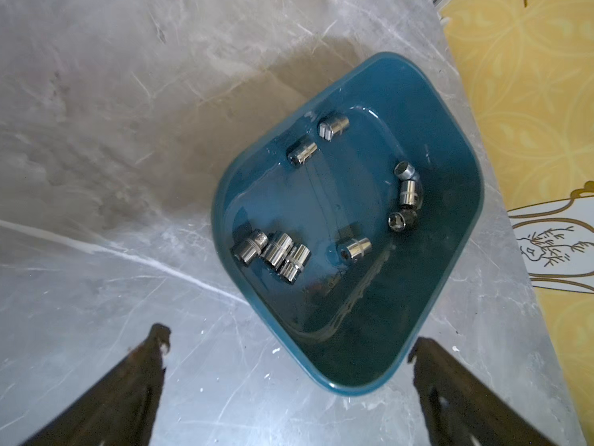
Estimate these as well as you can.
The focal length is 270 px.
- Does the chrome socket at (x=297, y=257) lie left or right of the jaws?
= right
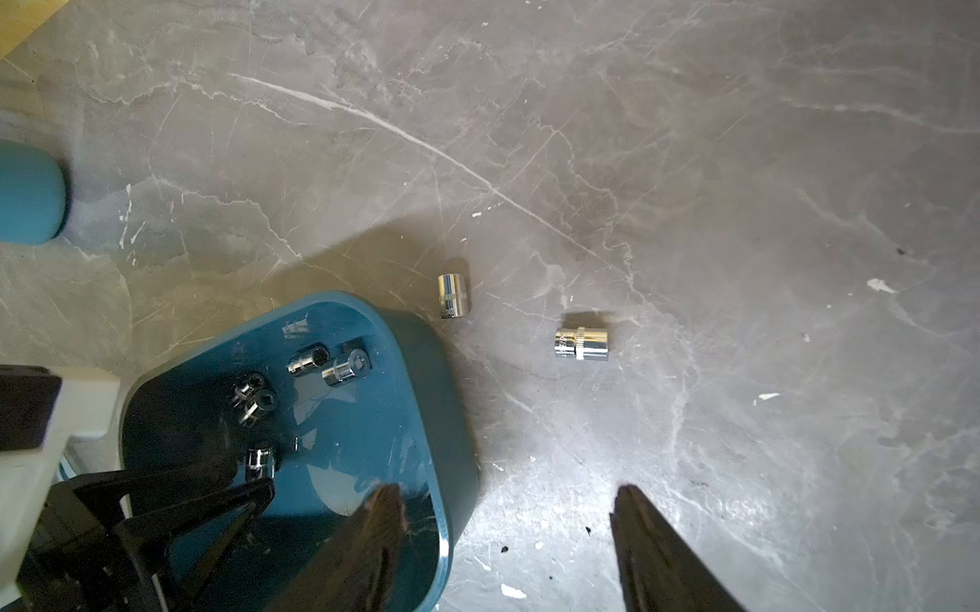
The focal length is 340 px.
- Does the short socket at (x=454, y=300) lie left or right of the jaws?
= left
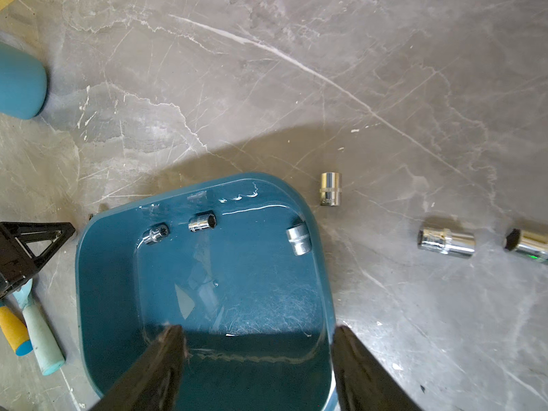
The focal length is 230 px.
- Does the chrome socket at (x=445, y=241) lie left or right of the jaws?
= right
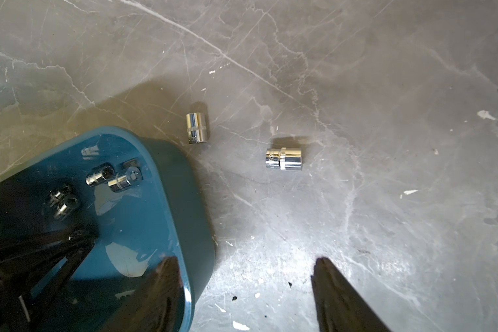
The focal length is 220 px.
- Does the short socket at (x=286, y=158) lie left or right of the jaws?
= right
